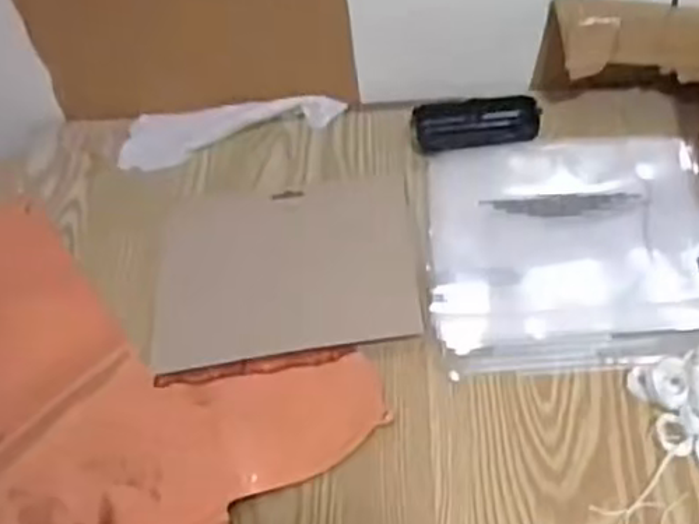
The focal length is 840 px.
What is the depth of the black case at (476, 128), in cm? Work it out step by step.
Endpoints: (412, 129), (541, 112)
Actual size: about 11.5 cm
Size in the image = sqrt((541 - 412)^2 + (129 - 112)^2) = 130 px
Depth = focal length * actual size / size in the image = 840 * 11.5 / 130 = 74.3 cm
